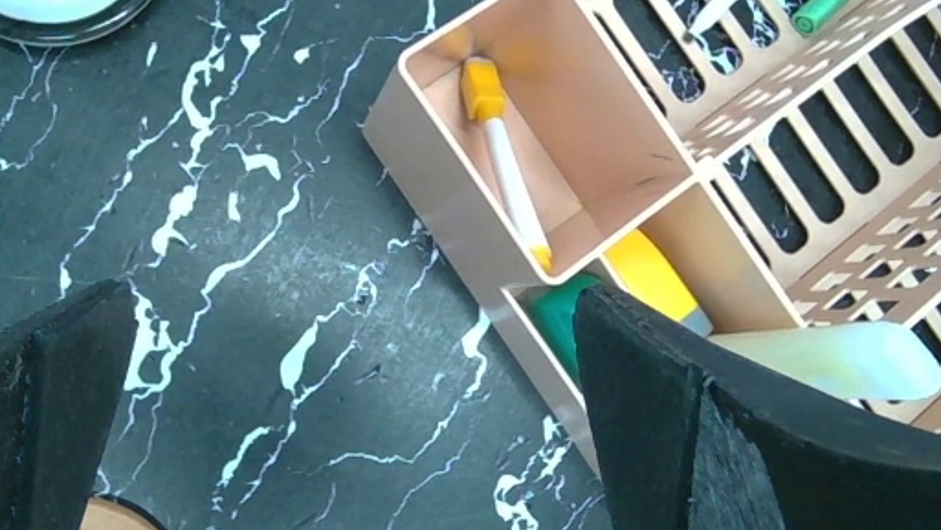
For someone standing behind the camera and looking the same way, is the peach plastic slotted rack at pixel 894,169 to their right or left?
Answer: Right.
Should the operator aim the camera further right or left to frame the peach plastic slotted rack at pixel 894,169 in the middle?
Answer: Right.
